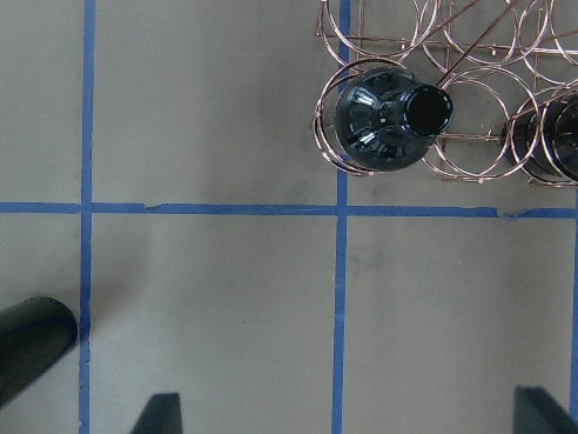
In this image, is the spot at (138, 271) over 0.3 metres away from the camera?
yes
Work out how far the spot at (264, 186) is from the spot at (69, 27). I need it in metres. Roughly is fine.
Close to 0.24 metres.
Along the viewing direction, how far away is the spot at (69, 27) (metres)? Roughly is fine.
Looks like 0.52 metres.
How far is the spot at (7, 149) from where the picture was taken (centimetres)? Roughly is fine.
Around 52 centimetres.
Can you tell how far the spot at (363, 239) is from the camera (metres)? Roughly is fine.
I'd estimate 0.53 metres.
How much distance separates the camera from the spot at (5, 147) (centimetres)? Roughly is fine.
The depth is 52 centimetres.
